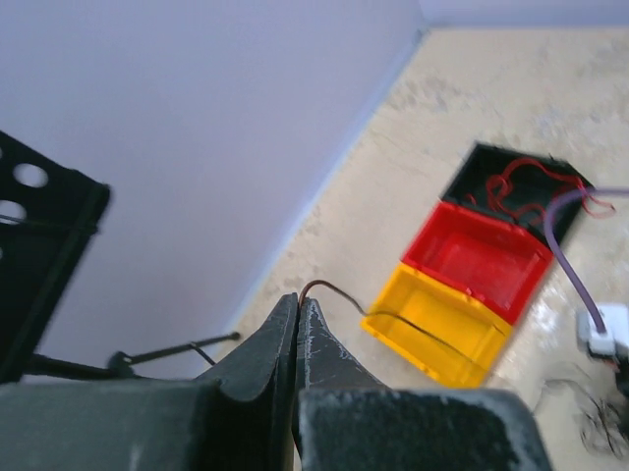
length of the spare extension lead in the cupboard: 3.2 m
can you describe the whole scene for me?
a dark gripper reaches in from the bottom of the frame over a pale, speckled surface, with a thin wire running out from between its jaws. beyond it are a yellow, a red and a black bin in a row, with some red cord in the black one. there's a plain pale wall on the left, a black metal part with holes at the left edge, and a purple cable going to a white block on the right.
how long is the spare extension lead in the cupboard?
it's 3.2 m long
Quick one: depth of the point at column 120, row 56, in cm?
55.1 centimeters from the camera.
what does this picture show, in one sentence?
a robot gripper's view of three open bins, yellow, red and black, on a pale speckled surface with some cables nearby.
At what distance from the camera does the point at column 502, row 416 appear, in cm?
The point at column 502, row 416 sits about 3.2 centimeters away.
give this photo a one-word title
bins
